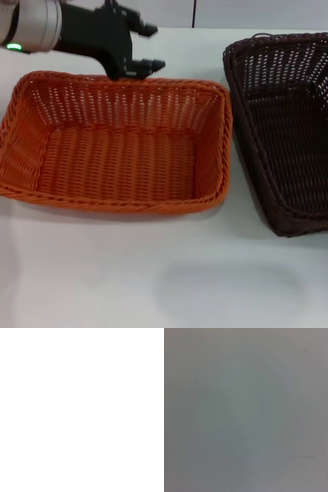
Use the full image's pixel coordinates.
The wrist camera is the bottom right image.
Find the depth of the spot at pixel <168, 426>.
The depth is 400 mm.
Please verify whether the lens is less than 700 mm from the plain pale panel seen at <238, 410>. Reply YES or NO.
YES
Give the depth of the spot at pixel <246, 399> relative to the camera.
Depth: 418 mm.
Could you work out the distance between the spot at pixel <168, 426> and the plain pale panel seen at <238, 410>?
I get 140 mm.
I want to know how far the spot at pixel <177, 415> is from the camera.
Somewhere near 404 mm.
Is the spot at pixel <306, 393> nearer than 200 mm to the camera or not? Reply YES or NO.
NO
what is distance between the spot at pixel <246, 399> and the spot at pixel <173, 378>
Straight line: 152 mm.
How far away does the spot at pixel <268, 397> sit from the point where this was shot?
The camera is 422 mm from the spot at pixel <268, 397>.
